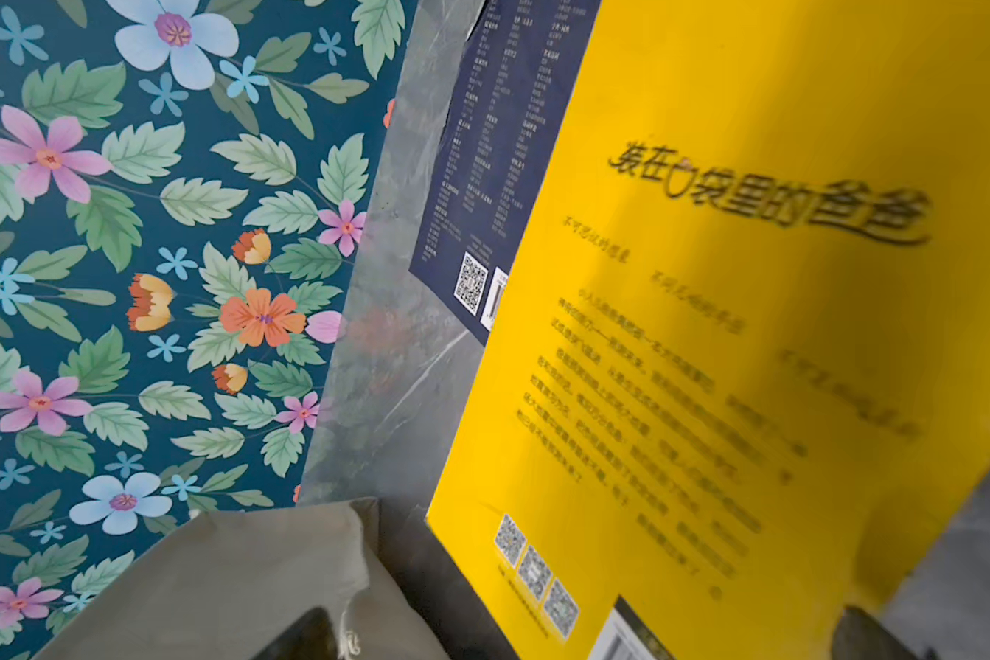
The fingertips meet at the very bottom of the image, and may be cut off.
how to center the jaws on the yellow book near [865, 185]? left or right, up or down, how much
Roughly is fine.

right 6 cm and up 7 cm

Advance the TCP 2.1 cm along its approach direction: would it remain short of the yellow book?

yes

